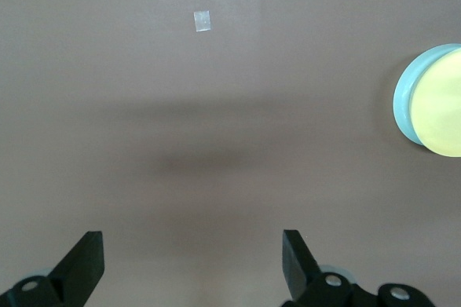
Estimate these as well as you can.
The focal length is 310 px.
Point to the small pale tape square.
203,21

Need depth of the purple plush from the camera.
not in the image

